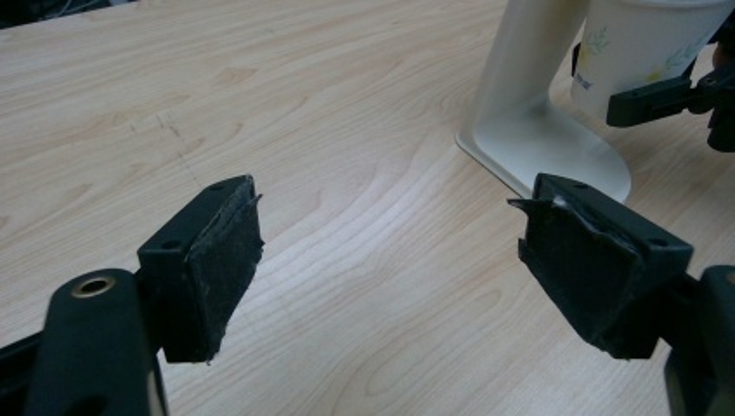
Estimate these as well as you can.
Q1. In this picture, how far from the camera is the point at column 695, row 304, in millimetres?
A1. 65 millimetres

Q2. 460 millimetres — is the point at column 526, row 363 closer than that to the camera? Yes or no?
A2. yes

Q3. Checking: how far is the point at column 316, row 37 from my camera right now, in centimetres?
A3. 39.8 centimetres

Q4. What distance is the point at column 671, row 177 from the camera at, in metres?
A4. 0.314 metres

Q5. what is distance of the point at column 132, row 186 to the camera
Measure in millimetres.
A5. 264 millimetres

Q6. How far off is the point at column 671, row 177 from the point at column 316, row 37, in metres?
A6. 0.357 metres

